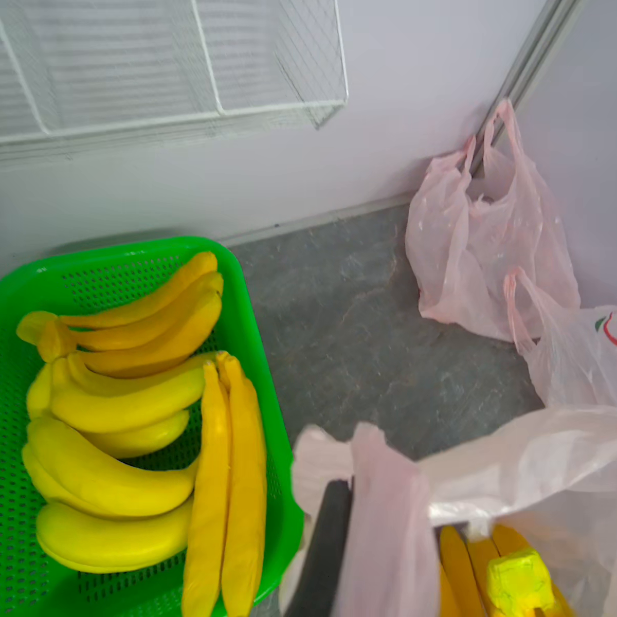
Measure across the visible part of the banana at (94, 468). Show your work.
Actual size ≈ 13.9 cm
Opposite edges: (31, 449), (186, 498)
Size in pixels = √((186 − 31)² + (498 − 449)²) = 163 px
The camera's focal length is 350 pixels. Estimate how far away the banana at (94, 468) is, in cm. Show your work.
Distance from the camera = focal length × actual size ÷ size in pixels = 350 × 13.9 ÷ 163 = 29.8 cm
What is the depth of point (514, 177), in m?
0.610
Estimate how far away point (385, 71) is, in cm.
49.5
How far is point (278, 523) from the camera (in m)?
0.323
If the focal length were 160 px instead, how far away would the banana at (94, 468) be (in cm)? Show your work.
Distance from the camera = focal length × actual size ÷ size in pixels = 160 × 13.9 ÷ 163 = 13.6 cm
